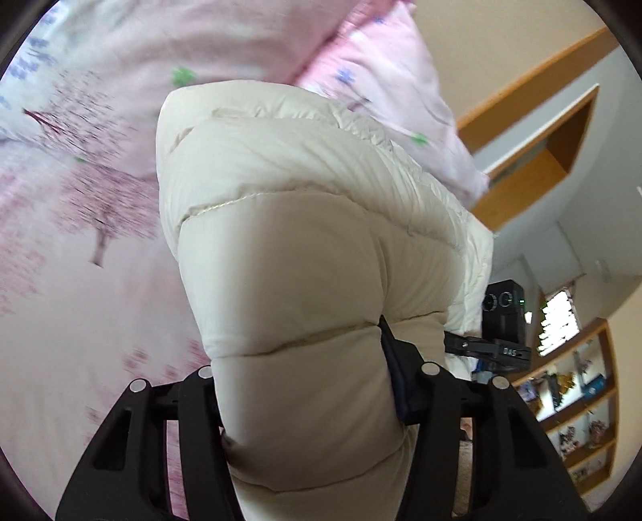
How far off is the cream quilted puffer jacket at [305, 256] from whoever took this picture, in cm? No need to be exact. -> 8 cm
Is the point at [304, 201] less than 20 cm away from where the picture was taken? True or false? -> True
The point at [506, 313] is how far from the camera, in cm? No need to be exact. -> 23 cm
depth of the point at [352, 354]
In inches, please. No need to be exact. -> 3 in
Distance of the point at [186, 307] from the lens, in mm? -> 188 mm
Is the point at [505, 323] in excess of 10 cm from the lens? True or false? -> True
